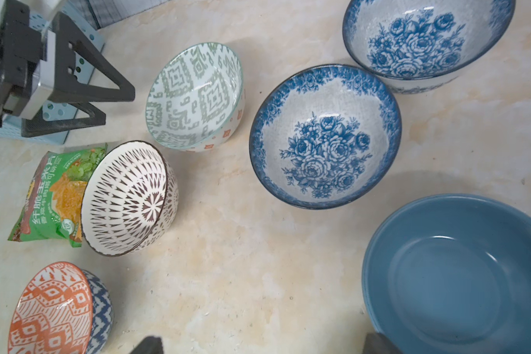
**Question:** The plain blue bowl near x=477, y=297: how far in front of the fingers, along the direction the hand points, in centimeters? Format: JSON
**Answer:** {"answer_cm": 7.1}

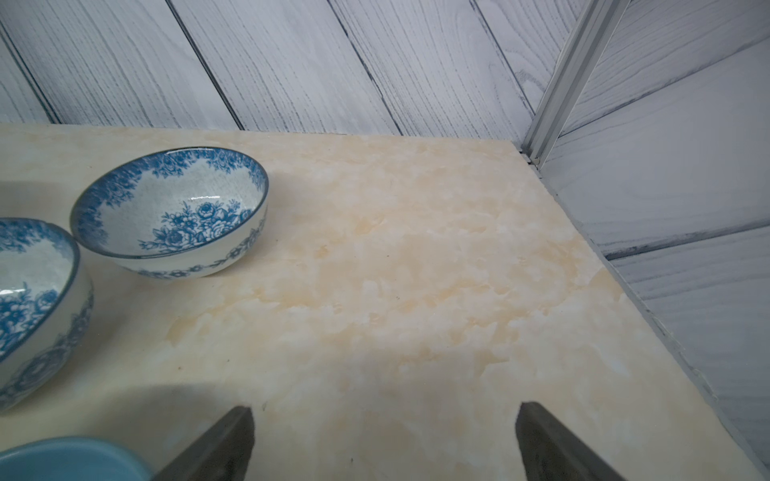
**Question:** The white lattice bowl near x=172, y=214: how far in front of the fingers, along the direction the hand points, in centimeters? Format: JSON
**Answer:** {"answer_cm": 15.4}

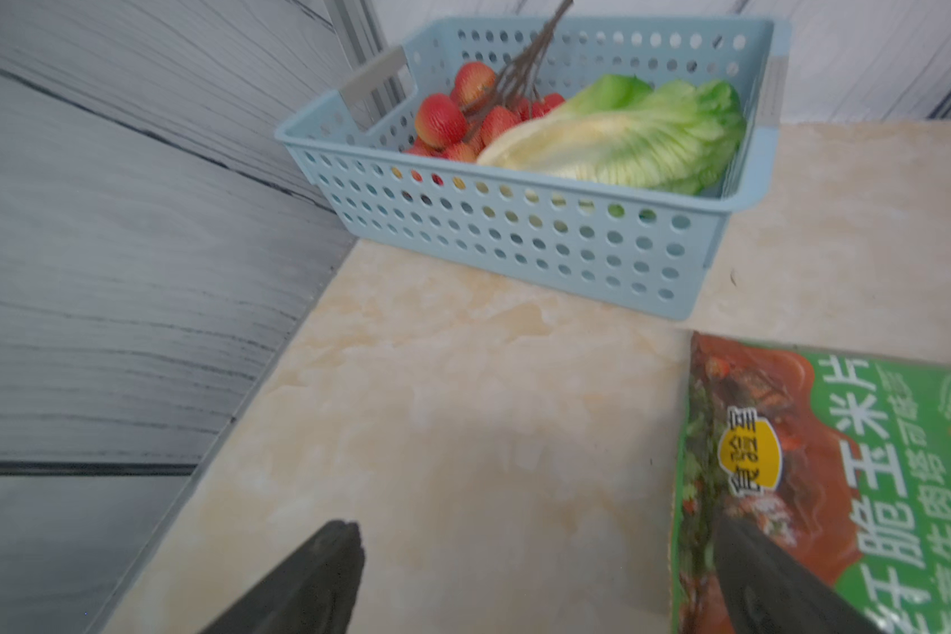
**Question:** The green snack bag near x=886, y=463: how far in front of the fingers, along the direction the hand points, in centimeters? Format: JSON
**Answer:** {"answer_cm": 3.2}

